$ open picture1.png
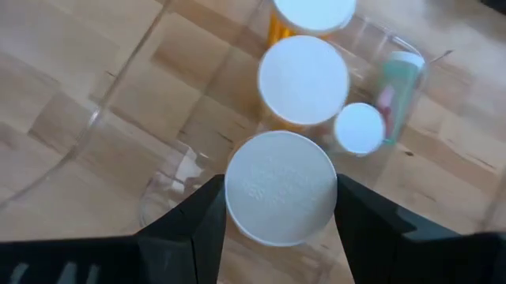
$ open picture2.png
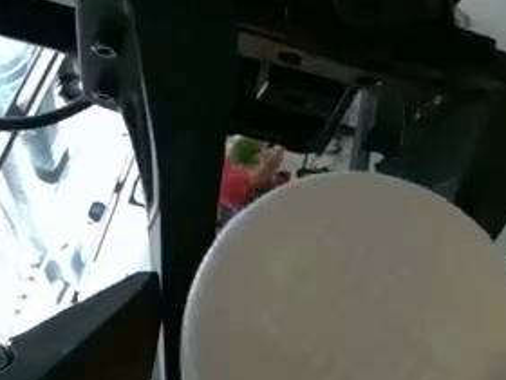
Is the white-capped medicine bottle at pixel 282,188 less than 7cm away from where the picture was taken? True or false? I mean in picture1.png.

false

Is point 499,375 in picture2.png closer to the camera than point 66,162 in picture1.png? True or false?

true

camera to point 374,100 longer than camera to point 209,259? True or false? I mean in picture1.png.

true

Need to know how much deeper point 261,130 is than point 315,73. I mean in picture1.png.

6.9cm

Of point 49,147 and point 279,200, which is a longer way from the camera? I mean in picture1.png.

point 49,147

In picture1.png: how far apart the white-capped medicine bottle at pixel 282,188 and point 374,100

14.1cm

